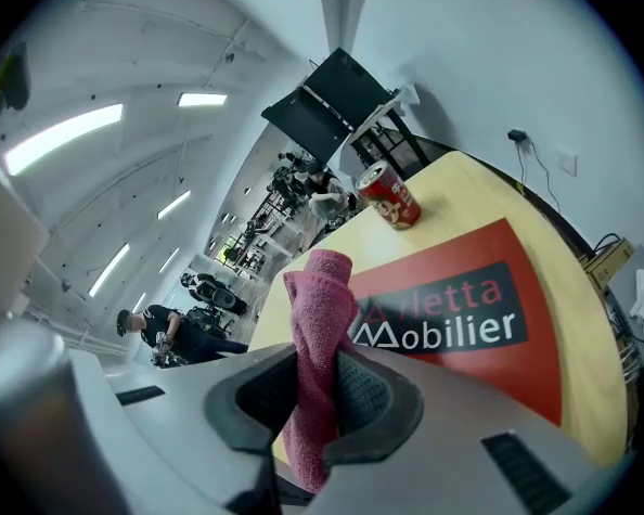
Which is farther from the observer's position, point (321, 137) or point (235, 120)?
point (235, 120)

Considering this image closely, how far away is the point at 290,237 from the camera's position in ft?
12.056

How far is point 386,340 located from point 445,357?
47 mm

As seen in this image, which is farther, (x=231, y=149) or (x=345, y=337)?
(x=231, y=149)

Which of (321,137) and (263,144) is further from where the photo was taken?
(263,144)

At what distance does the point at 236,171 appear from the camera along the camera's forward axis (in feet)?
13.284

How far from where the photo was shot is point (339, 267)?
0.108 metres

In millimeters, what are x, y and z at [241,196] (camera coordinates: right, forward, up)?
(-2585, 4749, 1956)

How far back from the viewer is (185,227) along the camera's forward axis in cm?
459.3

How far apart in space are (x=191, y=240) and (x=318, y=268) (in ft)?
22.215

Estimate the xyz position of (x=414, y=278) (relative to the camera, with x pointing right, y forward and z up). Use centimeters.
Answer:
(7.9, 12.8, -1.8)

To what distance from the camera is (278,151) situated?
4.139 meters

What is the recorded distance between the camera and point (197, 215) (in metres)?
4.592

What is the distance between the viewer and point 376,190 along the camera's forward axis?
0.183 meters

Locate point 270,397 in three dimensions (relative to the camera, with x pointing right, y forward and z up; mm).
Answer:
(-26, 65, -71)

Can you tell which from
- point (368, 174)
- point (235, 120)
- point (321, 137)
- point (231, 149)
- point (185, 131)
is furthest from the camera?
point (231, 149)

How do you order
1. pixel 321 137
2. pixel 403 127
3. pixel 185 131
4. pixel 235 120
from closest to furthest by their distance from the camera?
pixel 321 137, pixel 403 127, pixel 185 131, pixel 235 120

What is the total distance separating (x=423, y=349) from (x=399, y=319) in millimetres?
31

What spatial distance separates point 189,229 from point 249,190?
2.603 m

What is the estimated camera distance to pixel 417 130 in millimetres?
1496

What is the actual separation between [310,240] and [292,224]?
88.7cm

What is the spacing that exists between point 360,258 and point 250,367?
0.225 m

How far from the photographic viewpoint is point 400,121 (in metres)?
1.055
